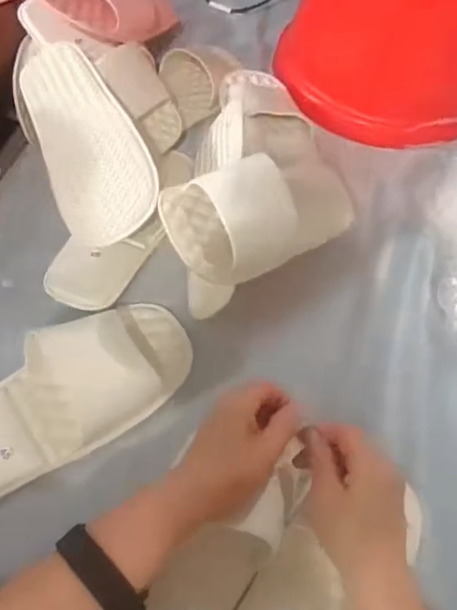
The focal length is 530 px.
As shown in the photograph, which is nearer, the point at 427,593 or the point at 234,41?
the point at 427,593

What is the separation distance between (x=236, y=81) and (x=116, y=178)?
27.6 cm

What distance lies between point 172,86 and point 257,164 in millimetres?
313

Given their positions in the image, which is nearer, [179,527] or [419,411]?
[179,527]

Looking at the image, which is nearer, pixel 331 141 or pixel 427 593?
pixel 427 593

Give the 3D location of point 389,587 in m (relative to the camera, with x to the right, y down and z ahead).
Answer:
(0.100, 0.179, 0.347)

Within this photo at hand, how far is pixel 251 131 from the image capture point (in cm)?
58.6

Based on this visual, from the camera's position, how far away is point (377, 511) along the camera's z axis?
36.5 centimetres

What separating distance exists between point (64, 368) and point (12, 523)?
5.33 inches

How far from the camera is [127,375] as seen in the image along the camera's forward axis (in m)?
0.460

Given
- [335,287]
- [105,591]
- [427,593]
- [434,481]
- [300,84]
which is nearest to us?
[105,591]

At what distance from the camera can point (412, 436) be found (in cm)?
51.2

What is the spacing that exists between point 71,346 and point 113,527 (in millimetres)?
158

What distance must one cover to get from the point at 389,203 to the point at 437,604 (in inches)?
17.14

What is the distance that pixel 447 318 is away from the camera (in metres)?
0.574

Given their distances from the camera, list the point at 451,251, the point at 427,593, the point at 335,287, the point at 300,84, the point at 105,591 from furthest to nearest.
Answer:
1. the point at 300,84
2. the point at 451,251
3. the point at 335,287
4. the point at 427,593
5. the point at 105,591

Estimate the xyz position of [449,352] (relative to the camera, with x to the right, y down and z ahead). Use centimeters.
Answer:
(21.6, 4.9, 56.1)

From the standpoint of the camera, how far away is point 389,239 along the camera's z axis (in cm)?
64.7

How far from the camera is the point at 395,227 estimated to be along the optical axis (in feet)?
2.156

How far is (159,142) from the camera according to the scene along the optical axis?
1.997ft

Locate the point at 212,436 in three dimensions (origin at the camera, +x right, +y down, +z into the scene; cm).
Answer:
(-1.4, 9.6, 38.6)

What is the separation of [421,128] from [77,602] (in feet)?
2.178

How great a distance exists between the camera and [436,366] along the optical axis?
0.553m
